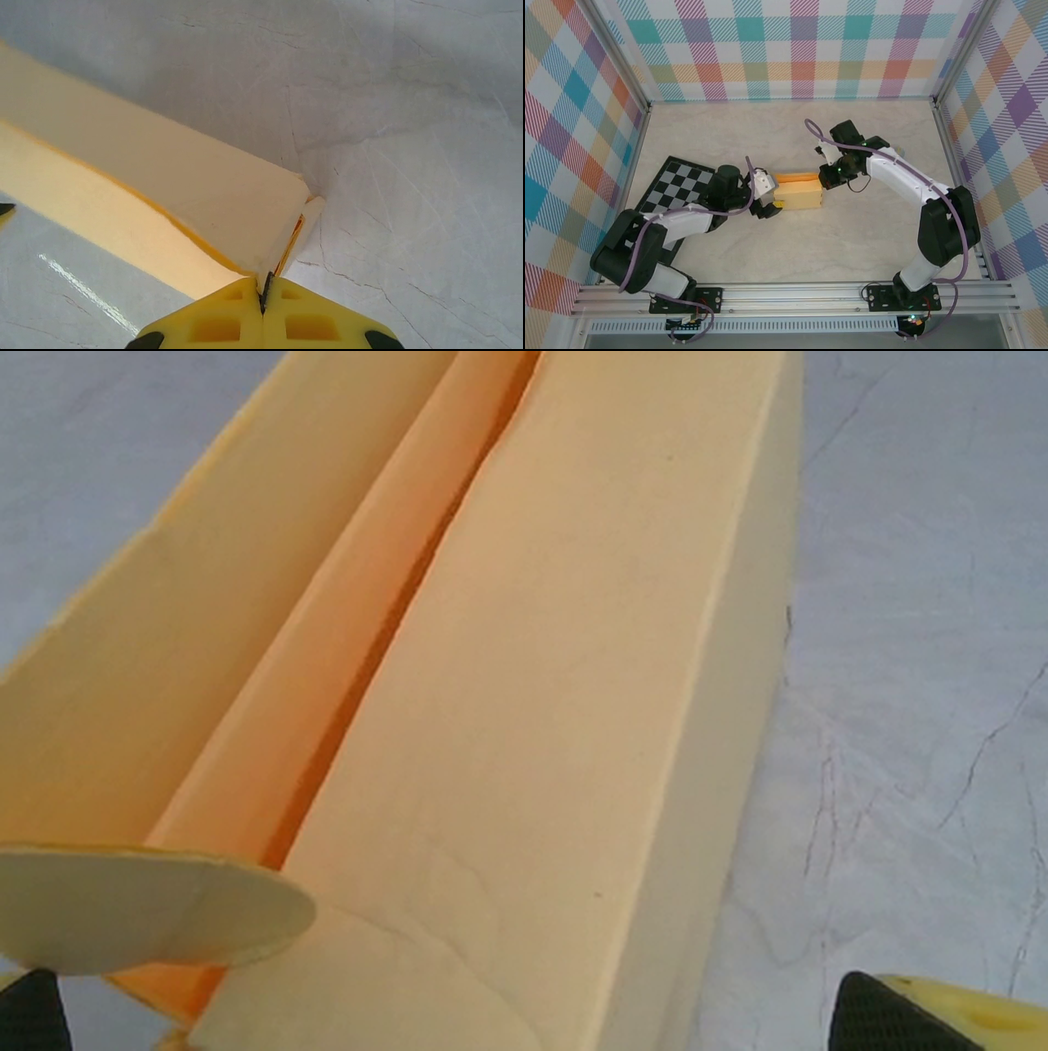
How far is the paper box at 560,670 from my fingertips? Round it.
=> 5 centimeters
